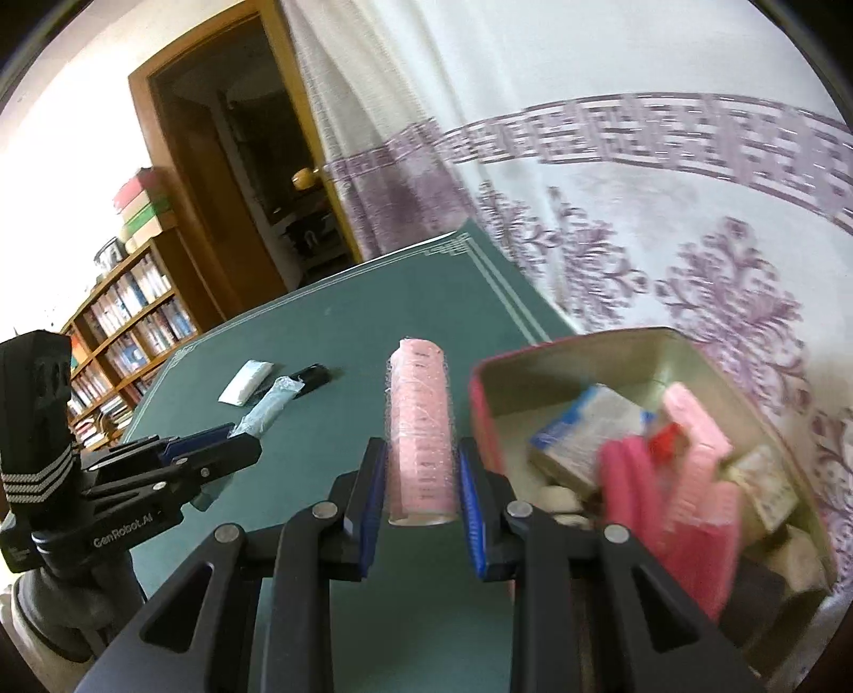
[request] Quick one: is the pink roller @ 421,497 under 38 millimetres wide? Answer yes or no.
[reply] yes
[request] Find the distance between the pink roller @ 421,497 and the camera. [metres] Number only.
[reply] 0.098
